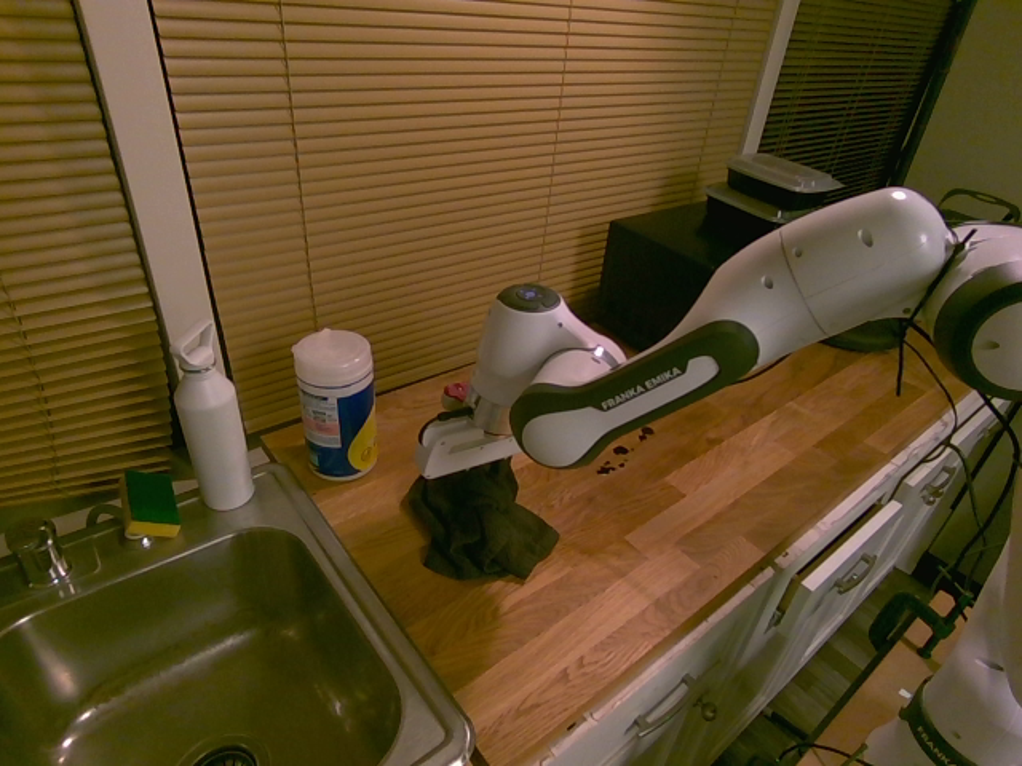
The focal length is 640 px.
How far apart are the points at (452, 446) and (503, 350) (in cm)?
15.4
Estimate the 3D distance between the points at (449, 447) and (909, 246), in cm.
51.5
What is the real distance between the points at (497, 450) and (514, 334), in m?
0.206
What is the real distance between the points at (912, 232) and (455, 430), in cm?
50.1
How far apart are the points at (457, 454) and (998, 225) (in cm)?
58.7
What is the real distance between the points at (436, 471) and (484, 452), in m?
0.068
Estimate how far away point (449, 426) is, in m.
0.772
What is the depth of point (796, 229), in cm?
55.4
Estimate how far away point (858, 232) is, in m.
0.515
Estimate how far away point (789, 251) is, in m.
0.547
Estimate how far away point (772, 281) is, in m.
0.552
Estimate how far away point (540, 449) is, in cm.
64.4
